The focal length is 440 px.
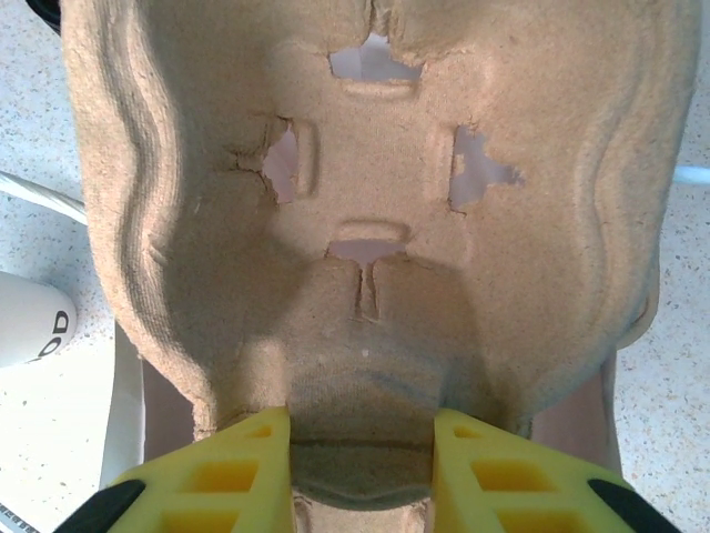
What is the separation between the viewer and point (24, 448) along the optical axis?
0.35m

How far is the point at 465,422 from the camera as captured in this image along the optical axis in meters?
0.08

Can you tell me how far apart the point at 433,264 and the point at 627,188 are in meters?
0.05

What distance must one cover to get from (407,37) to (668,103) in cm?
5.2

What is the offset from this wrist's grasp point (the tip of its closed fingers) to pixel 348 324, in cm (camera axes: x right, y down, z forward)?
(-0.3, -2.3, 0.3)

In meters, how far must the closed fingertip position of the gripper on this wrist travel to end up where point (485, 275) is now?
0.05

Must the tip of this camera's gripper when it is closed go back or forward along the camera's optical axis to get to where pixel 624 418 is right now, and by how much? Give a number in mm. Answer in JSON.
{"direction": "forward", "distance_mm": 250}

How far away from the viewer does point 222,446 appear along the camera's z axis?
0.242 feet

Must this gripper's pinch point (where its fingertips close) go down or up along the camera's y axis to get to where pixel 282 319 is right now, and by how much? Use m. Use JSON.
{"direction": "up", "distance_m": 0.023}

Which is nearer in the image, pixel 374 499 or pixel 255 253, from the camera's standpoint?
pixel 374 499

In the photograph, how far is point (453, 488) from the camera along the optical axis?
6.1 cm

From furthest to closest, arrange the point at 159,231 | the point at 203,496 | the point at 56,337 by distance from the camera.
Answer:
the point at 56,337 > the point at 159,231 > the point at 203,496

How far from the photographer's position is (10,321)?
27.9 centimetres

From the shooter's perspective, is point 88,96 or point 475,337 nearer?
point 88,96

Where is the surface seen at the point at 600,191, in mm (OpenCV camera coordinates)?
(46, -15, 82)

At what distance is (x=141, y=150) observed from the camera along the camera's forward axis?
0.248ft

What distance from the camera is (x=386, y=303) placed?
0.10 metres

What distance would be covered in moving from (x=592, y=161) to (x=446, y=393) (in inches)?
2.11

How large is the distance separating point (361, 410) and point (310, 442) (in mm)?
12

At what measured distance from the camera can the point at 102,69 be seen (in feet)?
0.23

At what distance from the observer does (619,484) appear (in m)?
0.06

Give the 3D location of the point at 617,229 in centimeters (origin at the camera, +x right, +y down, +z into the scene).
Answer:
(4.9, -0.8, 8.2)

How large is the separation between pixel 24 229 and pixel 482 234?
41.5 centimetres

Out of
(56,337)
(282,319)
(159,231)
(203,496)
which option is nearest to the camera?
(203,496)

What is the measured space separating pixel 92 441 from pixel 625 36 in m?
0.42

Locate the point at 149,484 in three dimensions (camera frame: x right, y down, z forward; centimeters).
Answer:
(-3.0, 3.1, 6.2)

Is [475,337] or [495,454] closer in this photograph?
[495,454]
